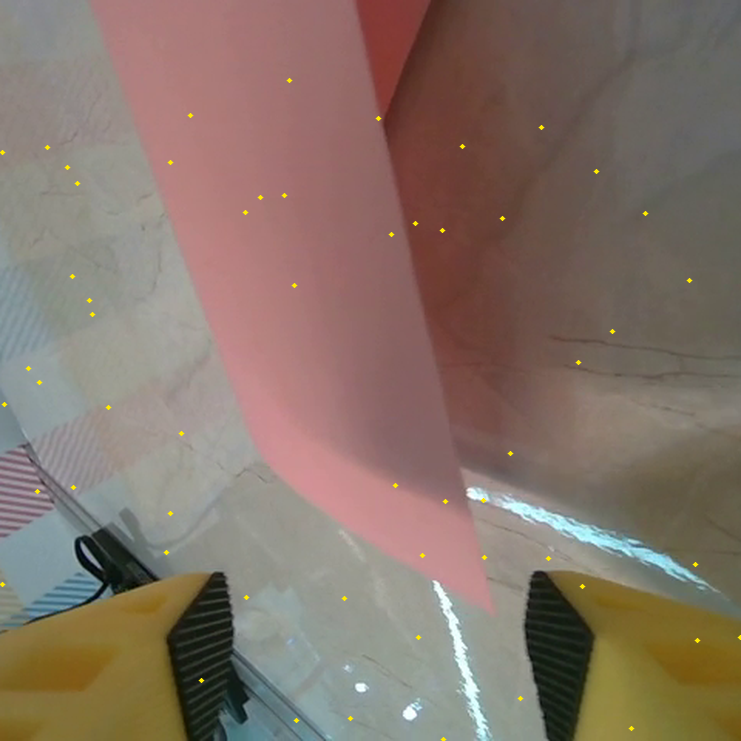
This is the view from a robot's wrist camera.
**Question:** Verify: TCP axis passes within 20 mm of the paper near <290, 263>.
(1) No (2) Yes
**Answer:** (1) No

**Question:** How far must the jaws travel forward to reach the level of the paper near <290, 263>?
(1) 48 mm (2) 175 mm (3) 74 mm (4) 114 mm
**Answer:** (1) 48 mm

